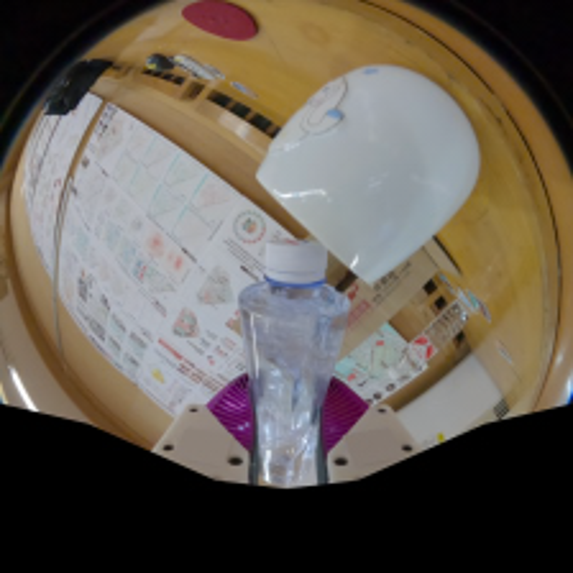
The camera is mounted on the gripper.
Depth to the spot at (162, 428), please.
1.133 m.
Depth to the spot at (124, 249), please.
0.633 m.
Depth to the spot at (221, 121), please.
0.453 m.
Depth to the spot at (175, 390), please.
0.902 m.
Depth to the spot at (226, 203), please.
0.545 m.
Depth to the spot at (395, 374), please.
0.712 m.
